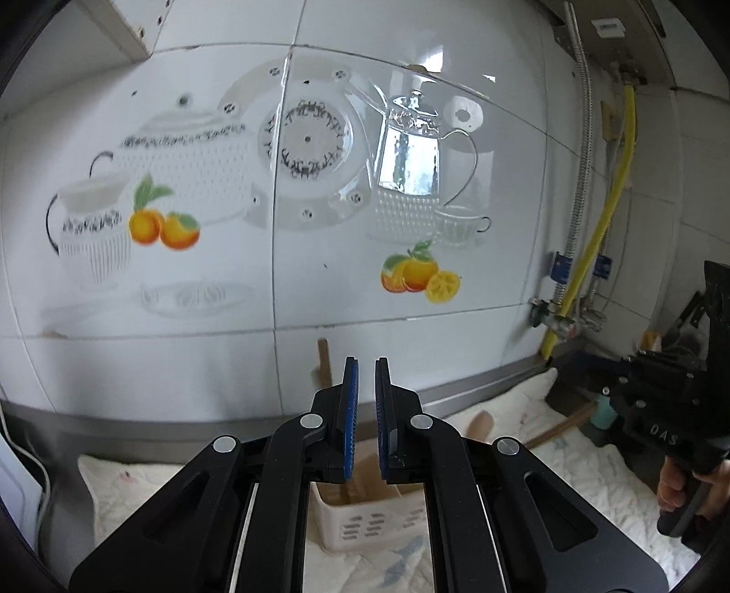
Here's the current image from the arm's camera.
Which object has the greater depth, pixel (398, 103) or pixel (285, 470)?
Answer:
My answer is pixel (398, 103).
how far between pixel (285, 470) and pixel (398, 103)
Answer:
That's roughly 26.4 cm.
Depth-wise, pixel (442, 237) or pixel (142, 315): which comes first?
Answer:
Looks like pixel (142, 315).
